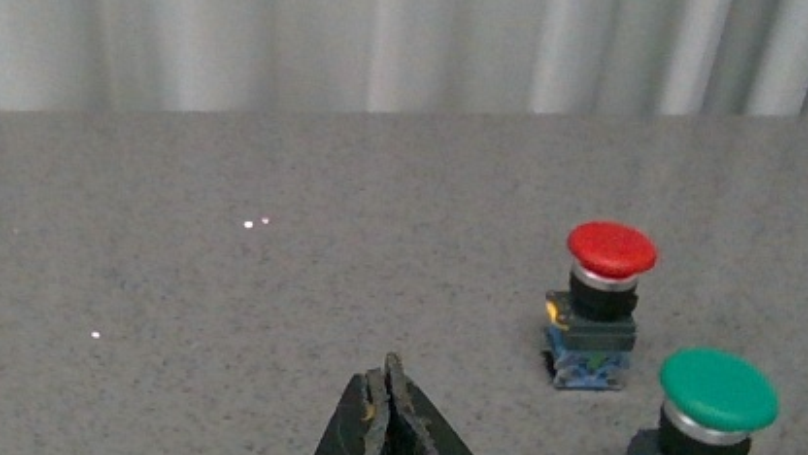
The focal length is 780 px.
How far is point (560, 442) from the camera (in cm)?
34.1
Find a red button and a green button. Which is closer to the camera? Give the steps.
Red button: at (610, 251), depth ≈ 33.5 cm
Green button: at (713, 387), depth ≈ 26.3 cm
Compare the depths: 26.3 < 33.5
Answer: green button
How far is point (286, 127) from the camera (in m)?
0.64
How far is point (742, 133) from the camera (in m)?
0.63
